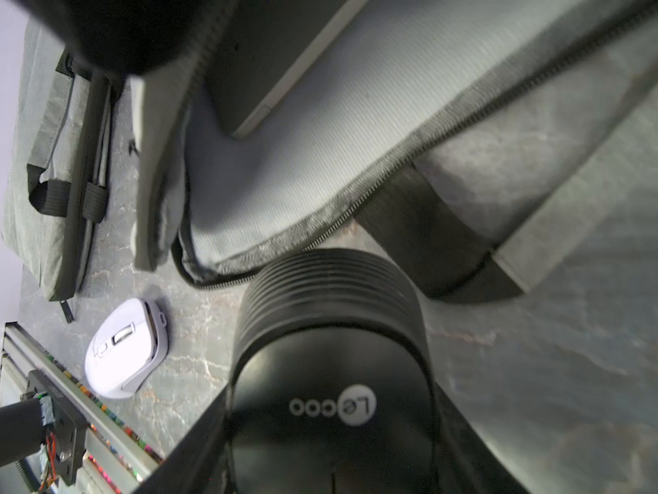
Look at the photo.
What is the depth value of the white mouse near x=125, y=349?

About 21.7 cm

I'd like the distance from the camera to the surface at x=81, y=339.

About 32.9 cm

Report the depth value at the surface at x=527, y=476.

About 10.8 cm

